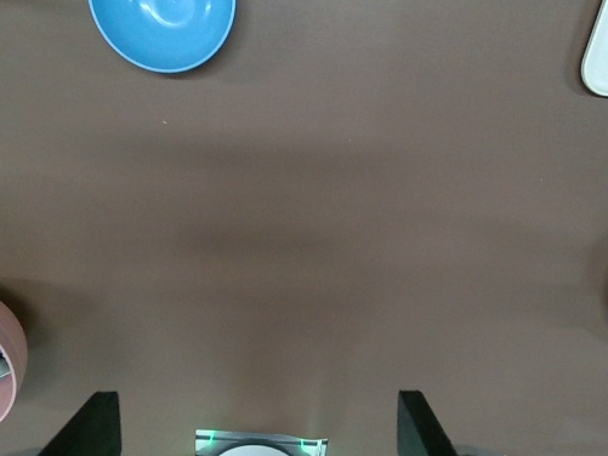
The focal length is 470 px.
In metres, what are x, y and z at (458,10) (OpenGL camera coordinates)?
(0.159, 0.226, -0.486)

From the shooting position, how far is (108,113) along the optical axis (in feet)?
1.656

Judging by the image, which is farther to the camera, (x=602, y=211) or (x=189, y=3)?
(x=602, y=211)

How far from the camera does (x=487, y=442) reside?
0.707 meters

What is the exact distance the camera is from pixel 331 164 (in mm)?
539

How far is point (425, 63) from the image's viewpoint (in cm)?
50.4

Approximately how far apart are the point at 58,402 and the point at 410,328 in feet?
1.627

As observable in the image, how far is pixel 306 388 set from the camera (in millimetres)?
654

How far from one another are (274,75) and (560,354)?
0.532 m

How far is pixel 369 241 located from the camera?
0.576m

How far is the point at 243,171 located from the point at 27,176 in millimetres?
248

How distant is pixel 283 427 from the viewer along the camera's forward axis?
67.9cm

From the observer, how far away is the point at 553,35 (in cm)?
50.0

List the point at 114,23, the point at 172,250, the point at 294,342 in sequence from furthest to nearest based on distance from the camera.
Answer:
the point at 294,342
the point at 172,250
the point at 114,23

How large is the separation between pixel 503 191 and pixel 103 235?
0.479 m

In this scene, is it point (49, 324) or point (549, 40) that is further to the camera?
point (49, 324)

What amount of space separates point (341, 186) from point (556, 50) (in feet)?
0.890

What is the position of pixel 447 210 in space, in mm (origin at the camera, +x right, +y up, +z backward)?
(171, 21, -567)

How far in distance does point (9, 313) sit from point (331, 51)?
0.480 metres

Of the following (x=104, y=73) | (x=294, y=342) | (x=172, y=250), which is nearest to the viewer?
(x=104, y=73)

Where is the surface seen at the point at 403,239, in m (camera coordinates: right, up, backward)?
(0.121, -0.014, -0.578)

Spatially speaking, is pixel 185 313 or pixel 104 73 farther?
pixel 185 313

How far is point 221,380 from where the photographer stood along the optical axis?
64.3 centimetres
